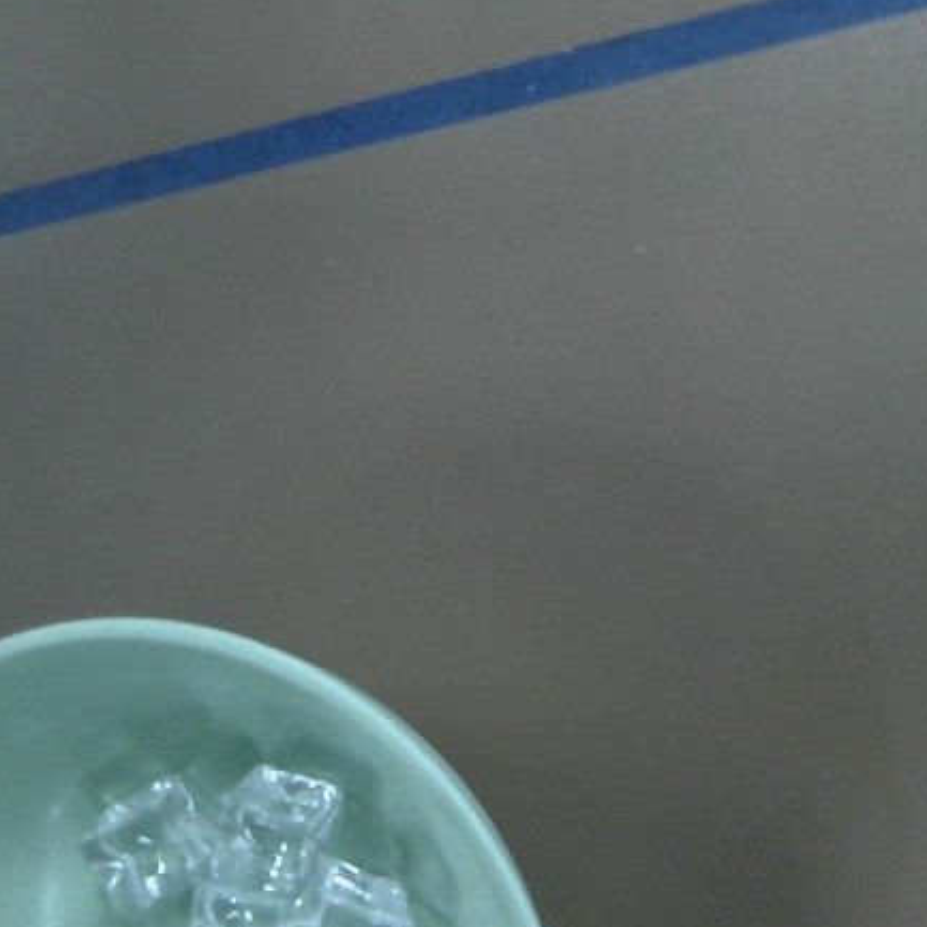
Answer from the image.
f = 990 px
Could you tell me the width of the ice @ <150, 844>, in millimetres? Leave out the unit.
25
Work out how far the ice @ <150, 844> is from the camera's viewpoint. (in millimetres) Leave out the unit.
193
